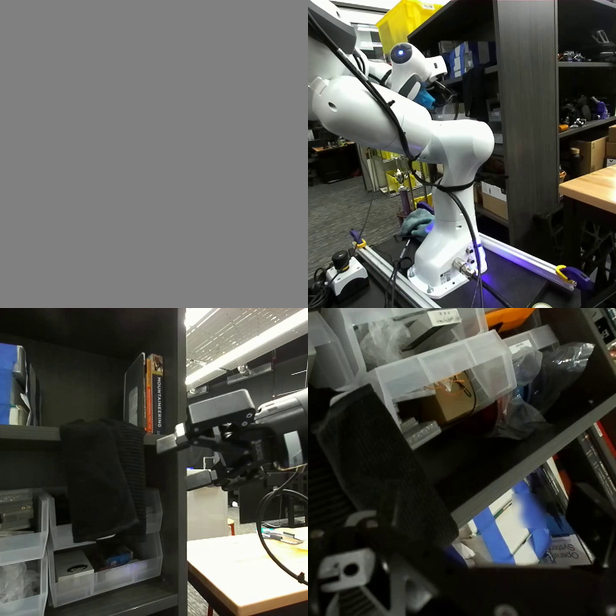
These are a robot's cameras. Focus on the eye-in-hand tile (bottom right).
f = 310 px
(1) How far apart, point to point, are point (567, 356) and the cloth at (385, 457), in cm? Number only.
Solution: 56.0
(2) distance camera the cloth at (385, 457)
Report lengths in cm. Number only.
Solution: 33.1
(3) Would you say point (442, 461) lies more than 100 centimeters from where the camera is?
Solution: no
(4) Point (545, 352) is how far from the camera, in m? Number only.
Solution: 0.761
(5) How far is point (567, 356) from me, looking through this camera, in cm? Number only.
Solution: 73.0
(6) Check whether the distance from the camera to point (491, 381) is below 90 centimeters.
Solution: yes
